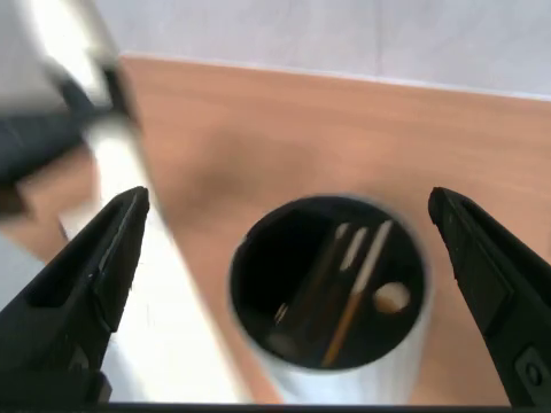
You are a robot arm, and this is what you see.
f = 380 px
Query: Tell me how far into the scene the point at column 395, row 192 sits, measured from the camera.
Result: 57.2 cm
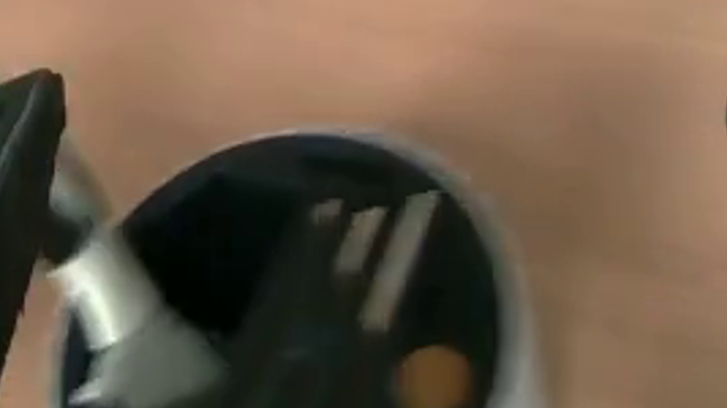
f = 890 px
Query: Tell me how far into the scene the point at column 469, row 107 sits, measured from the camera.
Result: 57.6 cm
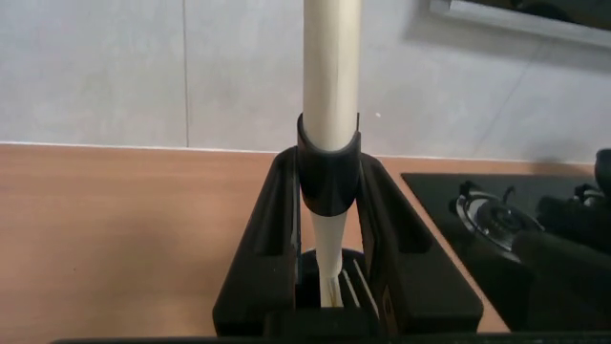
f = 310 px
Query: Tell me how far into the scene the point at column 229, row 41 sits, measured from the camera.
Result: 56.7 cm
